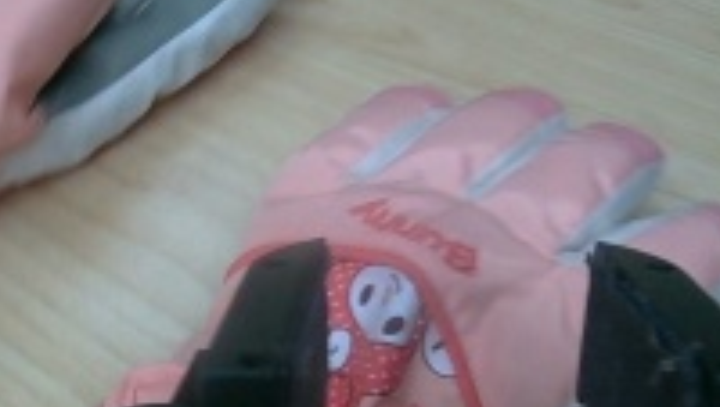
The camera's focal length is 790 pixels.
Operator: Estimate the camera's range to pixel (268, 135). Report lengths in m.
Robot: 0.243 meters
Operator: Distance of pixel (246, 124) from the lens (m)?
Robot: 0.245 meters
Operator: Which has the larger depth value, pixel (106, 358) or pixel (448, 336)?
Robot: pixel (106, 358)
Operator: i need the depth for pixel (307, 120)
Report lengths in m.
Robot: 0.247 meters
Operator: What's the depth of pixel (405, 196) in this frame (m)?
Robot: 0.176 meters
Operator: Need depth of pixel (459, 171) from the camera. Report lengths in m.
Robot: 0.192 meters
